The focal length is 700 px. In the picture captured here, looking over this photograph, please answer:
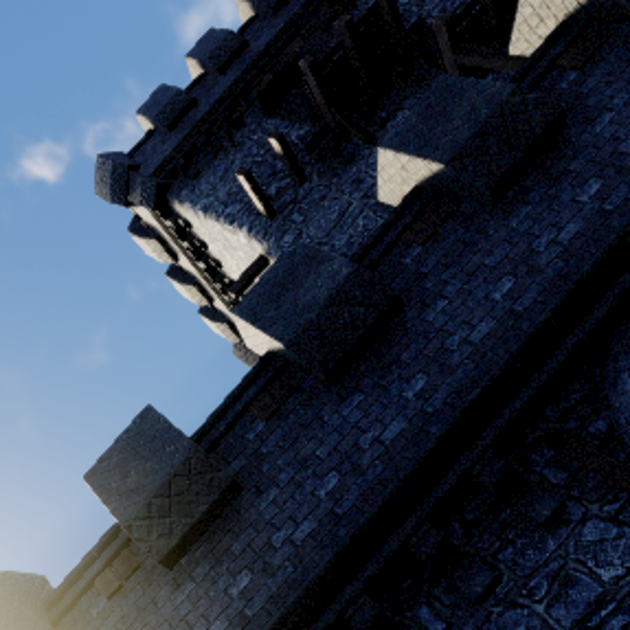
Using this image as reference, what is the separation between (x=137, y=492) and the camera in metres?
8.27

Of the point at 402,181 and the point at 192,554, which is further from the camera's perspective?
the point at 402,181

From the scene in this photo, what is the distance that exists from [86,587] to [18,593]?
91 cm

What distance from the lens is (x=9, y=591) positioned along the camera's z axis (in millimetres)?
8091

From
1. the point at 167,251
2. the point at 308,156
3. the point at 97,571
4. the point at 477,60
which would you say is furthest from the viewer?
the point at 167,251

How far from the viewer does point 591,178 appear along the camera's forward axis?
918 centimetres

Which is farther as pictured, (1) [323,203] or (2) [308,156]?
(2) [308,156]

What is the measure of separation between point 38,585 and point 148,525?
8.08 ft

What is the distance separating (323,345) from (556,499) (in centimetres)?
307

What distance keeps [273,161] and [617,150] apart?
42.0ft

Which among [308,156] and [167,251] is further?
[167,251]

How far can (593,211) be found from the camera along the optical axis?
29.1 feet

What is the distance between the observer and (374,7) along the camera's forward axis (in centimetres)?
1975

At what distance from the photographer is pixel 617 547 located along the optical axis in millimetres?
6955

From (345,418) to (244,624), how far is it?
2.66 metres

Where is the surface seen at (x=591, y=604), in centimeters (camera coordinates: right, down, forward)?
(250, 272, 671)

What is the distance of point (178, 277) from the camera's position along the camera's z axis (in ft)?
87.8

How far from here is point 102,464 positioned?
880cm

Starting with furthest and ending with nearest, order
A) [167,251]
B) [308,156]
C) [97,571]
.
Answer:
[167,251] → [308,156] → [97,571]

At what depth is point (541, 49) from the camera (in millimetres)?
10940

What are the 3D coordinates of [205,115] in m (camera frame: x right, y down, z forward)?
(-3.64, -6.09, 23.05)

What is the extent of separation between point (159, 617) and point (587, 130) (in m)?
7.78

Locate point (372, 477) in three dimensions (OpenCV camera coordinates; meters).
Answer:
(0.59, 1.83, 7.81)
